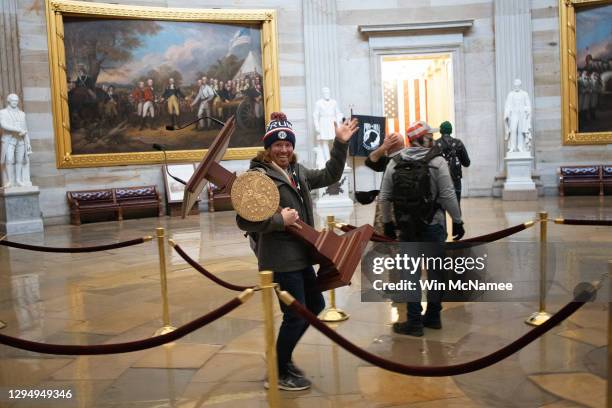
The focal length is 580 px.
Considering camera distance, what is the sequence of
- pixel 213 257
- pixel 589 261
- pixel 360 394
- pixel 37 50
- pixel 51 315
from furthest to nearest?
pixel 37 50
pixel 213 257
pixel 589 261
pixel 51 315
pixel 360 394

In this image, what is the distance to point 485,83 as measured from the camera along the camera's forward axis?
1689cm

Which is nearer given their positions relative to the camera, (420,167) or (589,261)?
(420,167)

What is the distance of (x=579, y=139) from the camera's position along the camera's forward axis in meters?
16.3

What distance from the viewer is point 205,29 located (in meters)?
16.7

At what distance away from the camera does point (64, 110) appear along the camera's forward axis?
1491 cm

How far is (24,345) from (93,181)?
13.2 meters

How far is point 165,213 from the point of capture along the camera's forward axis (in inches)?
635

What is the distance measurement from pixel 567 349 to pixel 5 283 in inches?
272

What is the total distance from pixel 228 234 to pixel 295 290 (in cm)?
798

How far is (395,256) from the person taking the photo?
15.0 feet

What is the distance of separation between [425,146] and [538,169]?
12.9 m

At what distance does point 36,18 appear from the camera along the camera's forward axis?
47.6 feet

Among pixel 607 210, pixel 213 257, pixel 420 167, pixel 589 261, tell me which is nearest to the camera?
pixel 420 167

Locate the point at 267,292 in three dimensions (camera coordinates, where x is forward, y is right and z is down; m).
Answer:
(3.07, -0.20, 0.47)

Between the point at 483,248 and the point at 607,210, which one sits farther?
the point at 607,210

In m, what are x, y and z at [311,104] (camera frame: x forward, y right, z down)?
(16.84, 0.16, -2.91)

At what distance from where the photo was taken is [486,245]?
23.8 ft

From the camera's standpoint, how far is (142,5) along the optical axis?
1594 cm

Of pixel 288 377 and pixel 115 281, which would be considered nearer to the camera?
pixel 288 377

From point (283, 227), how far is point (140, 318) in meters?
3.02

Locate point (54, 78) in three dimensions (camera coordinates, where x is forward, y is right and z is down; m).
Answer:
(14.70, -6.42, -3.20)

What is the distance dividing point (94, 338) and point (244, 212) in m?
2.70
